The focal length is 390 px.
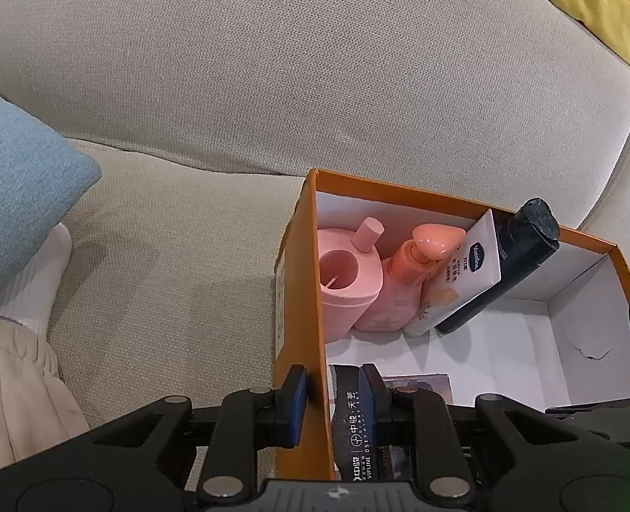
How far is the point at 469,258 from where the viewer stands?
23.3cm

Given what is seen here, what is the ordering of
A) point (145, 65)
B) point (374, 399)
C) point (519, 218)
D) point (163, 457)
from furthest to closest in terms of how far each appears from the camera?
point (145, 65)
point (519, 218)
point (374, 399)
point (163, 457)

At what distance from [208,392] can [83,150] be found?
27.0 cm

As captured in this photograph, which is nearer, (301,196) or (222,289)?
(301,196)

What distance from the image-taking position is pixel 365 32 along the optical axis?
0.990 ft

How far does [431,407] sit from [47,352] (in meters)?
0.228

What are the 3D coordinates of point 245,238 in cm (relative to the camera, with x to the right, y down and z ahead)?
(-5.7, -1.5, 31.0)

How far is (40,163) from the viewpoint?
17.8 centimetres

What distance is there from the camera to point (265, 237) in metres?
0.316

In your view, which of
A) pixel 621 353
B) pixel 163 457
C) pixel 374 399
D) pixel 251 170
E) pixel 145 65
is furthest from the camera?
pixel 251 170

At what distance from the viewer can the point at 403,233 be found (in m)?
0.241

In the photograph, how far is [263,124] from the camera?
1.144 feet

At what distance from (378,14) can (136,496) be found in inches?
14.27

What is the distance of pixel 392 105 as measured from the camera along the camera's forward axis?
0.342 meters

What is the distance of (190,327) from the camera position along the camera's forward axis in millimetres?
254

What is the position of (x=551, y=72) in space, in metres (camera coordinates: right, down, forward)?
(0.246, -0.202, 0.322)

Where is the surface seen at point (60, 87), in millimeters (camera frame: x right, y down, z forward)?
(-255, -174, 298)

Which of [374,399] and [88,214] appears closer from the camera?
[374,399]

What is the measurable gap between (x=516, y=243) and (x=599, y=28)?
1.126 ft

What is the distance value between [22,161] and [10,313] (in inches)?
3.61

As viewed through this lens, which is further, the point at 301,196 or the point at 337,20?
the point at 337,20

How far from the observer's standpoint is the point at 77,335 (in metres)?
0.225

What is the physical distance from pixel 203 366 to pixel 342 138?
24.3cm
